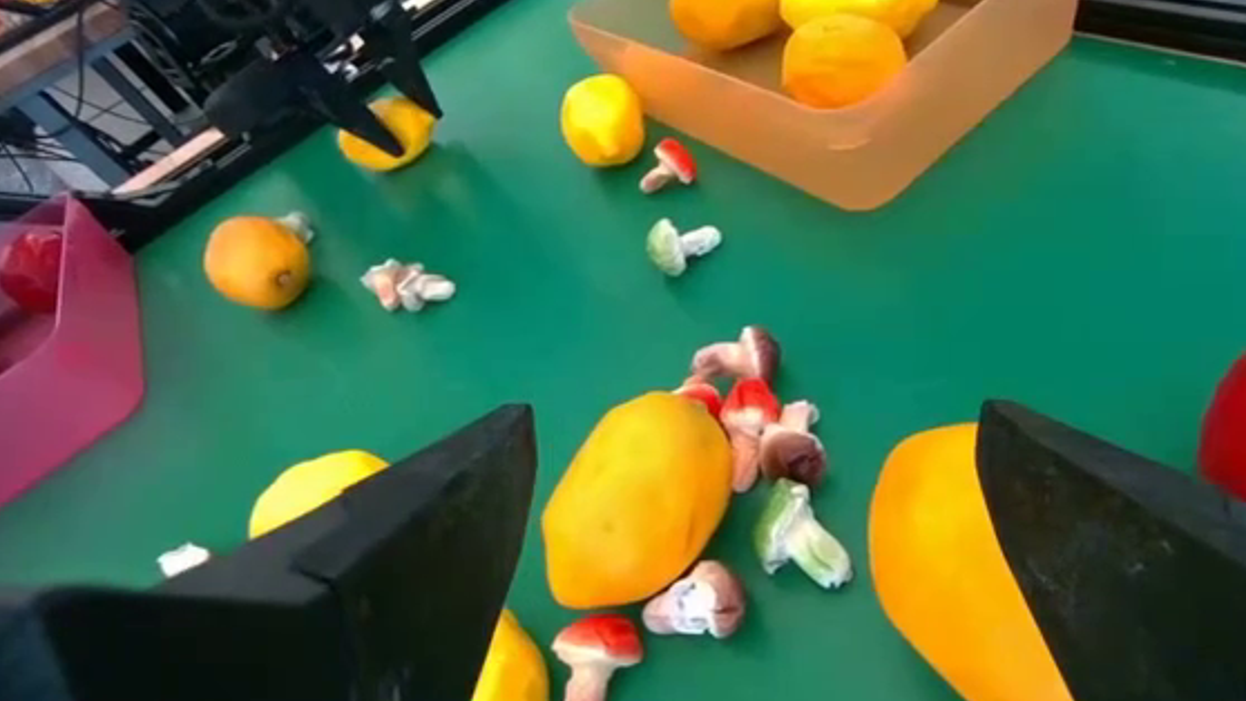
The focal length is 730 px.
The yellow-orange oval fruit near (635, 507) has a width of 5.1 cm.
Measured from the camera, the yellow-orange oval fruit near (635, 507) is 23.3 cm away.
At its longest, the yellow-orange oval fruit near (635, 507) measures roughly 7.9 cm.
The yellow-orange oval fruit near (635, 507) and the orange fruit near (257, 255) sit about 34.7 cm from each other.
